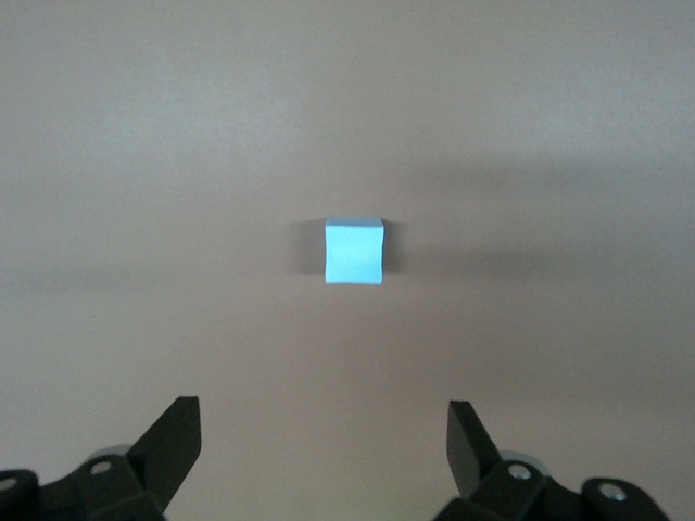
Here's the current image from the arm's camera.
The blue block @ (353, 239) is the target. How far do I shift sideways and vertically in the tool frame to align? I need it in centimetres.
right 1.2 cm, then up 6.5 cm

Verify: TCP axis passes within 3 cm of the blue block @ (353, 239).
no

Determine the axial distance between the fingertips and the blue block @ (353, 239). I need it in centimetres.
about 26.8 cm

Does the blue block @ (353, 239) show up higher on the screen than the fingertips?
yes

